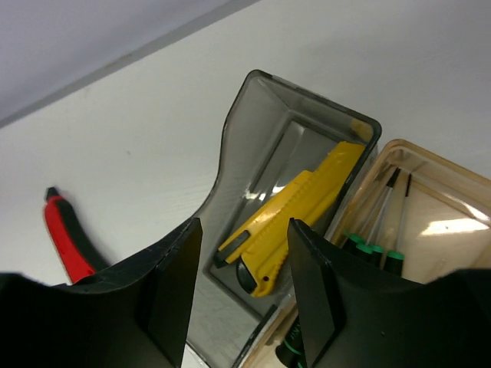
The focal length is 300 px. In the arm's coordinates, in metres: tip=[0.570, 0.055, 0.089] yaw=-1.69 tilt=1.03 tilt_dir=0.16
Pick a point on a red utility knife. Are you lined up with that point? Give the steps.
Red utility knife: at (82, 261)
Where the gripper would land if lowered vertically: (281, 222)
Error right in the image ≈ -0.203 m
Error up in the image ≈ -0.037 m
Image right, in the arm's axes = (cos(yaw), sin(yaw)) = (cos(-1.69), sin(-1.69)) = (-0.119, -0.993)
Image up, in the arm's axes = (-sin(yaw), cos(yaw)) = (0.993, -0.119)
Move = error right × image right + error up × image up = -0.203 × (-0.119, -0.993) + (-0.037) × (0.993, -0.119) = (-0.013, 0.206) m
Goal = tip + move = (0.570, 0.055) + (-0.013, 0.206) = (0.557, 0.261) m
Length of the move = √((-0.013)² + 0.206²) = 0.206 m
Lined up (within 0.02 m)? 0.206 ≥ 0.02, so no
